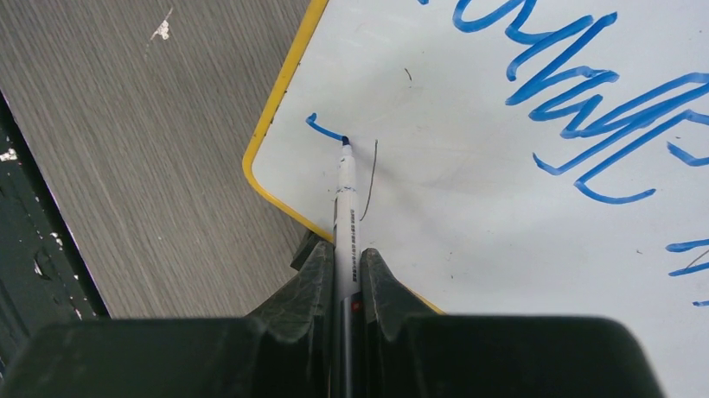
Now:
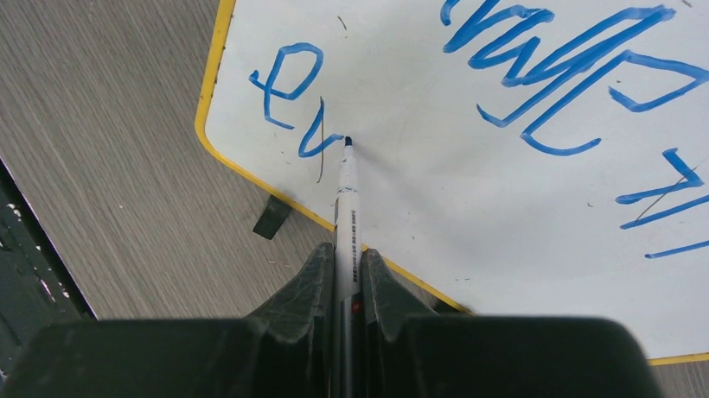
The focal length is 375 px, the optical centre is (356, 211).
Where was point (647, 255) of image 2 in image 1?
[695, 303]
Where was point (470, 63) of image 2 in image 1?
[531, 115]
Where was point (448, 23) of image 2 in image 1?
[513, 79]
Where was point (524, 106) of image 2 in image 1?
[580, 156]
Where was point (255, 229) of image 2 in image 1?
[292, 264]
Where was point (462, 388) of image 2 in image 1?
on the gripper
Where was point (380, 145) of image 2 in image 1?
[430, 187]
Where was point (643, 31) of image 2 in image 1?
[706, 93]
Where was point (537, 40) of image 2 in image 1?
[599, 97]
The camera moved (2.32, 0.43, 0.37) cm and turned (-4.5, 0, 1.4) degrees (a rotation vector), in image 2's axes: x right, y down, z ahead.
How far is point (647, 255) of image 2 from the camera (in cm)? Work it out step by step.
Match in image 1: (695, 303)
Lens distortion: small
Without the rotation = (695, 303) rotated by (4.5, 0, -1.4) degrees = (692, 264)
Parallax in x = 692 - 647 = 45 px
Pixels from centre = 692 - 356 = 336 px
Depth = (focal length · move right - pixels from centre · move ahead) / parallax = (375 · 2.32 - 336 · 0.37) / 45 = (870 - 124.32) / 45 = 745.68 / 45 = 16.6 cm
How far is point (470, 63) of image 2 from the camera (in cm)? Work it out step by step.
Match in image 1: (531, 115)
Lens distortion: small
Without the rotation = (531, 115) rotated by (4.5, 0, -1.4) degrees = (532, 79)
Parallax in x = 532 - 470 = 62 px
Pixels from centre = 532 - 356 = 176 px
Depth = (focal length · move right - pixels from centre · move ahead) / parallax = (375 · 2.32 - 176 · 0.37) / 62 = (870 - 65.12) / 62 = 804.88 / 62 = 13.0 cm
